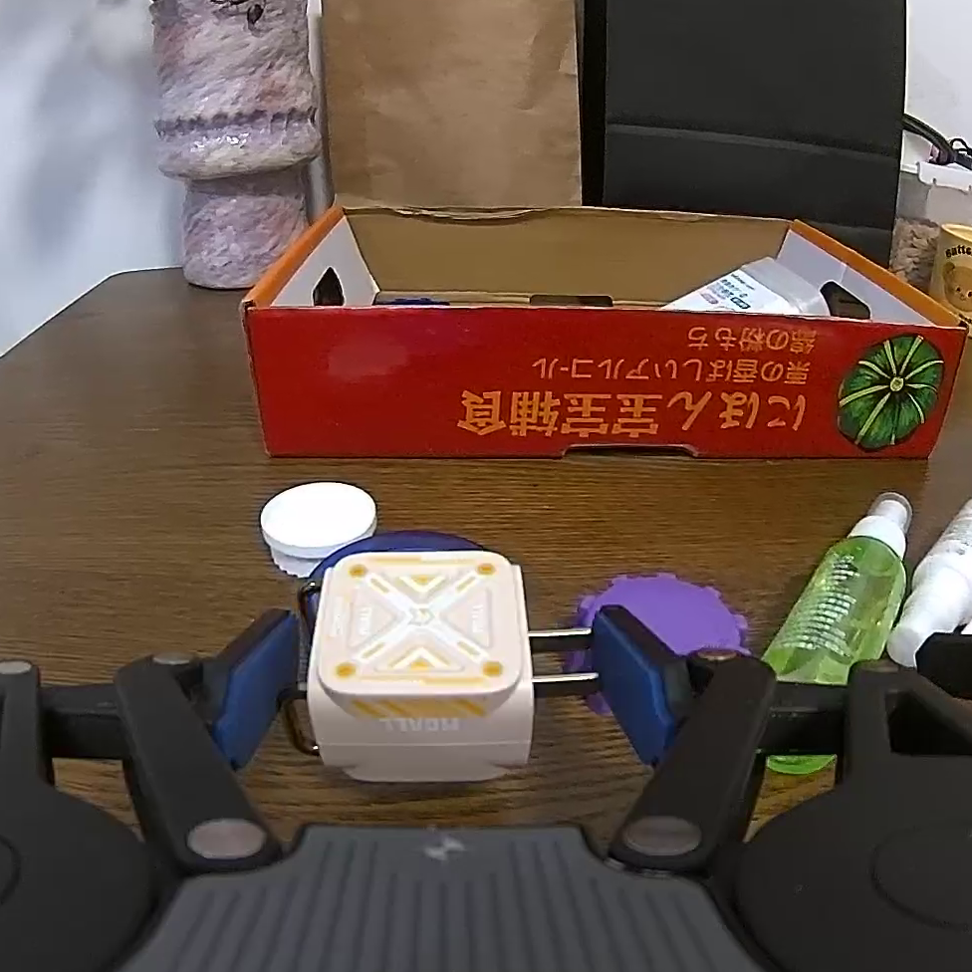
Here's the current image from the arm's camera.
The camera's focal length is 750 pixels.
Q1. From the camera's angle, does the green spray bottle seen at [841, 620] head right if it's pushed away from the cream cube charger?
A1. Yes.

Q2. To push the green spray bottle seen at [841, 620] away from the cream cube charger, which side of the green spray bottle seen at [841, 620] does my hand go on, right or left, from the camera's view?
A2. Left.

